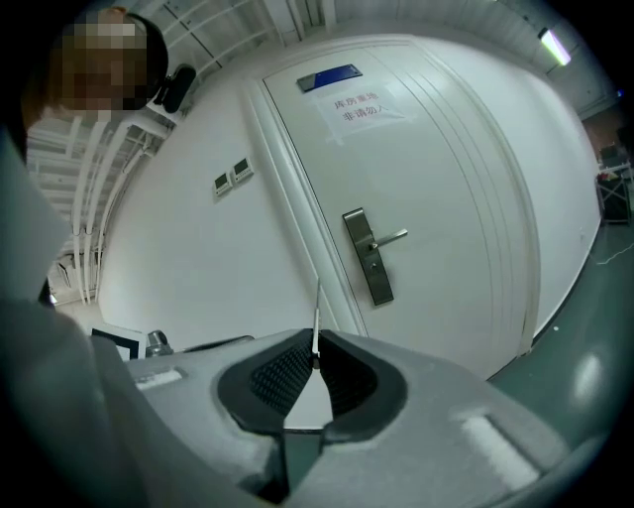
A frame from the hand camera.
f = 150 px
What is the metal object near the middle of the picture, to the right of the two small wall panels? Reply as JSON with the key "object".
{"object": "door handle"}
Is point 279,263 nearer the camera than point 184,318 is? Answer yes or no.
yes
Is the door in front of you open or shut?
The door is shut.
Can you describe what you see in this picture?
A fisheye view past a grey and black gripper shows a pale door with a paper notice in red characters, set in a white wall, with a green floor to the right and a person with a blurred face at the upper left.
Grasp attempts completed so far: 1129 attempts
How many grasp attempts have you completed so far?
I have completed 1129 grasp attempts so far.
